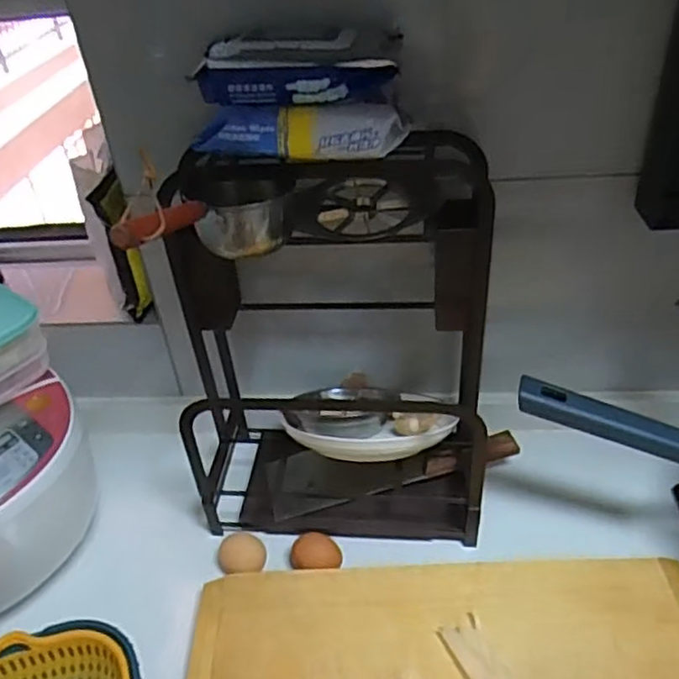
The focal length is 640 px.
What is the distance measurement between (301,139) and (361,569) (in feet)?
1.401

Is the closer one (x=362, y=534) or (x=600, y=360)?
(x=362, y=534)

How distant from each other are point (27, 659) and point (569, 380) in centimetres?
79.3

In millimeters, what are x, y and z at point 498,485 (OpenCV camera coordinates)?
(194, 178, 779)

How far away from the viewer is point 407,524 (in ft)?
2.382

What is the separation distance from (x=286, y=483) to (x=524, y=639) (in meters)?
0.312

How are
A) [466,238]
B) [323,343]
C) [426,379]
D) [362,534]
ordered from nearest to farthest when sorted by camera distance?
1. [466,238]
2. [362,534]
3. [426,379]
4. [323,343]

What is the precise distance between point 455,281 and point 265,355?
1.349 ft

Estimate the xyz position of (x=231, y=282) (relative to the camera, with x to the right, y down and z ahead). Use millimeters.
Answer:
(-112, -59, 662)

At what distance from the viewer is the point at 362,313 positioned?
90.9cm

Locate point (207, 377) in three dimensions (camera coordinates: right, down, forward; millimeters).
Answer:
(-146, 42, 710)

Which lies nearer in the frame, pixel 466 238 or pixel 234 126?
pixel 234 126

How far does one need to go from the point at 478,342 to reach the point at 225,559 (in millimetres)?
356

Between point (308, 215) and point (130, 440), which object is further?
point (130, 440)

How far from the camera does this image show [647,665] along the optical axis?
1.856 ft

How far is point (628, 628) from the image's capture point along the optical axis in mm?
596

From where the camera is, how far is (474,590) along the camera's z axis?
62.9cm

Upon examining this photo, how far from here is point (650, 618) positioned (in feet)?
1.970

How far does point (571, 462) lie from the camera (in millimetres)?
793

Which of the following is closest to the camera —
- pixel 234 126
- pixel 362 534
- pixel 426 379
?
pixel 234 126

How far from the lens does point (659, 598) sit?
615 mm

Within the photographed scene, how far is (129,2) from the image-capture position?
560 mm

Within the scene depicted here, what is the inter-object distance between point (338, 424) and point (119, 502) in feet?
0.875
